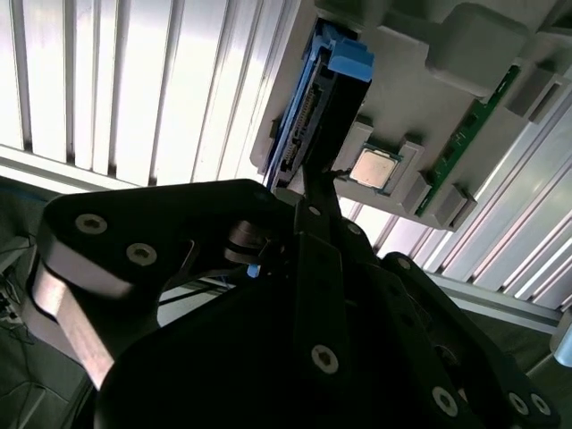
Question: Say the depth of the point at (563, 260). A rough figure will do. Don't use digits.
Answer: Thirty-seven centimetres.

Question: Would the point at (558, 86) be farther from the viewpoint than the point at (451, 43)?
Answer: Yep.

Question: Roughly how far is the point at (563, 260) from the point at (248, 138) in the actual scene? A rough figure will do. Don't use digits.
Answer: Thirty-five centimetres.

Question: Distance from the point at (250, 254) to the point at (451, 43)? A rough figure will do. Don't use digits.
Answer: Eleven centimetres.

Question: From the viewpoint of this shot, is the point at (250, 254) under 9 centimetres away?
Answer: Nope.

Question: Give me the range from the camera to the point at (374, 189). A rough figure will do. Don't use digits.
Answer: Thirty-two centimetres.

